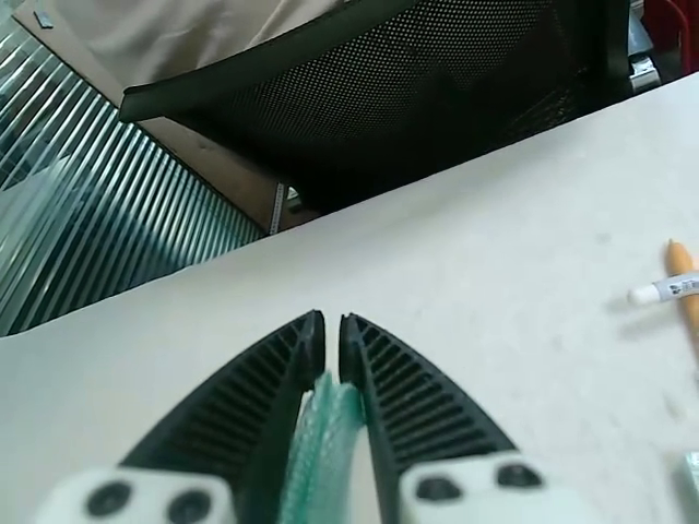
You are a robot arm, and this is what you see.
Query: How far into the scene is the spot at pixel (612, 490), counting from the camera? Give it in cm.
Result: 23.7 cm
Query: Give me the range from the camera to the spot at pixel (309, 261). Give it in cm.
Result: 39.6 cm
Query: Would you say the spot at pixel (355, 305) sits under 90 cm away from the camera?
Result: Yes
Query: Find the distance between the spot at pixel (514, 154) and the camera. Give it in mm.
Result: 369 mm
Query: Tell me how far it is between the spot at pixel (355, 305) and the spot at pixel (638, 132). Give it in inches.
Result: 9.0 in
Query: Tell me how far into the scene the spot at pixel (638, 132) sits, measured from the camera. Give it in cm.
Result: 33.6 cm
